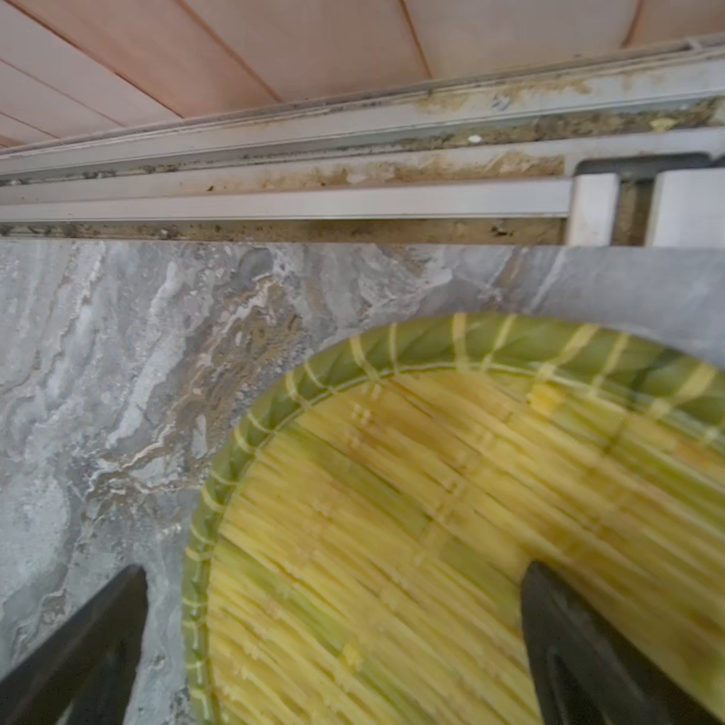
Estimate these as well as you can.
- By how much, and which way, is the yellow woven plate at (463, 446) off to the side of the gripper? In mm, please.
= right by 31
- distance camera the yellow woven plate
In mm, please. Just the number.
= 103
- Up-down offset from the TCP line to the yellow woven plate, per the wrist camera? In mm, please.
= up by 23
